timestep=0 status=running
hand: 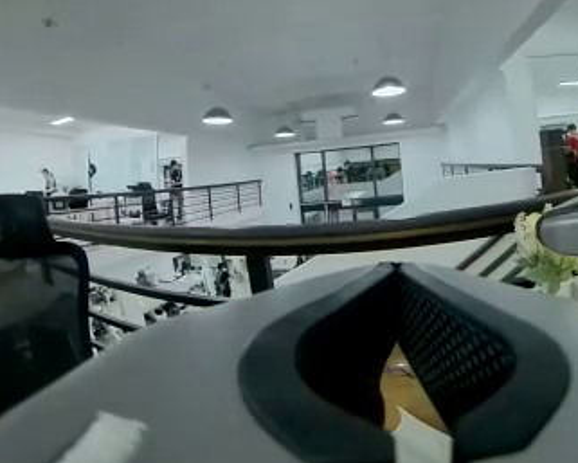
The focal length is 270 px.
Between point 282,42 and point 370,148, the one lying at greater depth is point 370,148.
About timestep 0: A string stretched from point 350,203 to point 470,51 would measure four hundred sixty-one centimetres.
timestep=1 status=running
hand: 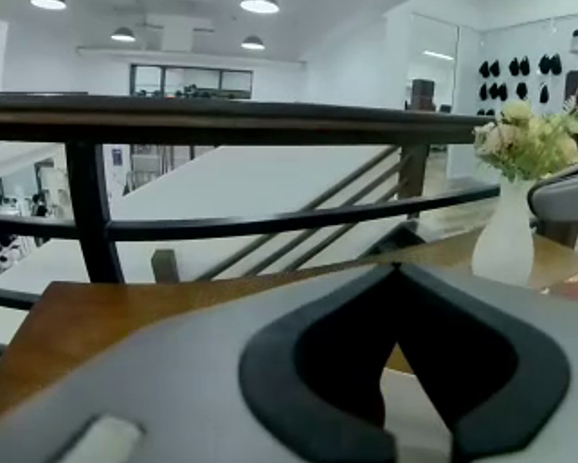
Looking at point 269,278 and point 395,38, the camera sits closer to point 269,278.
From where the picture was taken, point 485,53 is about two hundred fifty-one centimetres away.
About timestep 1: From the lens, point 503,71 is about two hundred thirty-two centimetres away.
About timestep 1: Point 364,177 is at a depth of two hundred sixteen centimetres.
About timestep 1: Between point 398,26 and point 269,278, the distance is three hundred twenty-eight centimetres.
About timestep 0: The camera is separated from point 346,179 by six hundred fifty-one centimetres.
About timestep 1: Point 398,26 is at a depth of two hundred thirty-five centimetres.
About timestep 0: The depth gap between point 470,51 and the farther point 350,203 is four hundred thirty centimetres.
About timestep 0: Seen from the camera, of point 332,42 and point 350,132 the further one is point 350,132.
